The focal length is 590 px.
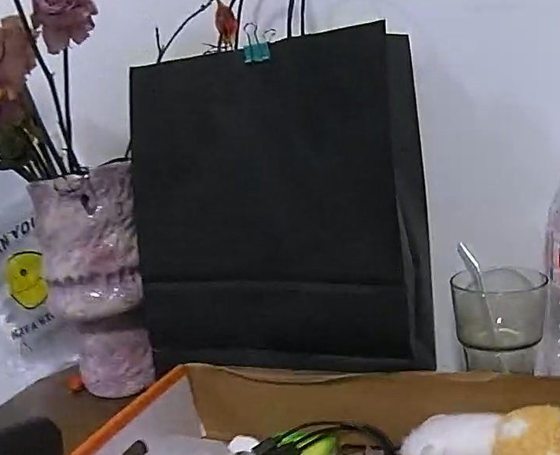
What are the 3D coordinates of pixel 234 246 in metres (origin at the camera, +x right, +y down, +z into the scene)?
(-0.039, 0.015, 0.498)

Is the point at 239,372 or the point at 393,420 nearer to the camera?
the point at 393,420

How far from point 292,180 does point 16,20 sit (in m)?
0.291

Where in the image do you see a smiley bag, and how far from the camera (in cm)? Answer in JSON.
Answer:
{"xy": [15, 268], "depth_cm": 66.4}

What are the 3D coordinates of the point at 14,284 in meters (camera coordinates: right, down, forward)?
(-0.332, 0.056, 0.672)

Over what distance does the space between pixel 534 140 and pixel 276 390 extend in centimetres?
30.8

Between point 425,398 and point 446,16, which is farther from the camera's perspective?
point 446,16

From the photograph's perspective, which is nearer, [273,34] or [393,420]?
[393,420]

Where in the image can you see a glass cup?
(499, 315)

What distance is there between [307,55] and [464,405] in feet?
0.953

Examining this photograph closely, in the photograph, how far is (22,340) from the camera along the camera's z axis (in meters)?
0.696

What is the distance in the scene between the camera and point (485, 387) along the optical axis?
14.90 inches

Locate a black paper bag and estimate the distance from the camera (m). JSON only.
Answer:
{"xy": [274, 205], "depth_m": 0.476}

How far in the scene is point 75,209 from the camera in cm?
55.0

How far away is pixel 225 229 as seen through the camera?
19.65 inches

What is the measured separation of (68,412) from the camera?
1.900ft

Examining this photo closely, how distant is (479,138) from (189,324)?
0.310 m

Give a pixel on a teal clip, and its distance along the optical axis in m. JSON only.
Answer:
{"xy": [256, 53], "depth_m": 0.471}

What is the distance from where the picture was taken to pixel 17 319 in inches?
27.17

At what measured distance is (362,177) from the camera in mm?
434

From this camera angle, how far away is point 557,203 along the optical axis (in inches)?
18.15
